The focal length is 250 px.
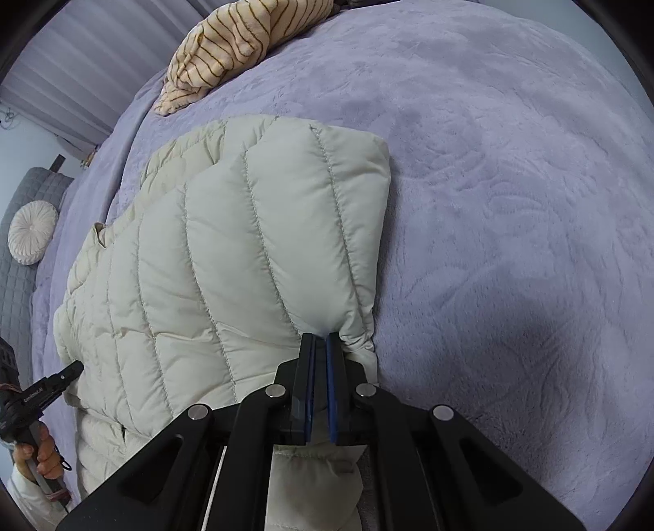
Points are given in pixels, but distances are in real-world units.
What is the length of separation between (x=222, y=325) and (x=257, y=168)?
7.6 centimetres

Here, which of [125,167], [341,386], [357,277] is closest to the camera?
[341,386]

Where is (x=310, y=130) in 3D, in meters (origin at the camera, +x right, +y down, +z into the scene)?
(-0.005, -0.071, 0.105)

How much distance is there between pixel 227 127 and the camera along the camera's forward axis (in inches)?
5.65

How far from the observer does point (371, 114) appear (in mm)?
121

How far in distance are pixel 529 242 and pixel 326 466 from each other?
124 millimetres

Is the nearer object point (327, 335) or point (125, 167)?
point (327, 335)

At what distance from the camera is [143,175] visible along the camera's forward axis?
0.163 meters

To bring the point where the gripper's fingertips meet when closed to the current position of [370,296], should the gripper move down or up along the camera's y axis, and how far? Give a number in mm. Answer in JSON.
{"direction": "up", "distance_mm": 29}

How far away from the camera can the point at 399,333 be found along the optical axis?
0.316ft

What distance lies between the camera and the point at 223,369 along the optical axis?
10.1cm

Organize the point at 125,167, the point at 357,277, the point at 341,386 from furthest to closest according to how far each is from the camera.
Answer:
the point at 125,167 > the point at 357,277 > the point at 341,386

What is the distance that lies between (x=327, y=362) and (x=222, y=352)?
0.163 ft

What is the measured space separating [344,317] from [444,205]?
66mm

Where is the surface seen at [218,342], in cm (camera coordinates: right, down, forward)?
(-4.8, 3.0, 10.5)

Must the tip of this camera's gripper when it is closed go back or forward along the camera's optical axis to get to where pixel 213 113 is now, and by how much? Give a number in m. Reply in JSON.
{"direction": "forward", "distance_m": 0.089}

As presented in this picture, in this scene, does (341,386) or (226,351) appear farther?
(226,351)

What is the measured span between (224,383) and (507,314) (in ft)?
0.401

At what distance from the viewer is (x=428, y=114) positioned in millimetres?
106

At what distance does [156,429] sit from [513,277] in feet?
0.609

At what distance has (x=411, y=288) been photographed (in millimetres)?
98

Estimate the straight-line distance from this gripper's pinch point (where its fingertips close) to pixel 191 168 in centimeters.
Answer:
14.9

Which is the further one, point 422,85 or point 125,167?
point 125,167

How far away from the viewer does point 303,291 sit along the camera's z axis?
0.101m

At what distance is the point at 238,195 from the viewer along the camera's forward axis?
110 mm

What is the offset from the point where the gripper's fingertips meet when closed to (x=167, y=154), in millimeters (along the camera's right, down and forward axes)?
(-130, -139, 31)

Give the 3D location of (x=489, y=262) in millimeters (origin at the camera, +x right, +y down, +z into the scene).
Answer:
(67, -6, 84)
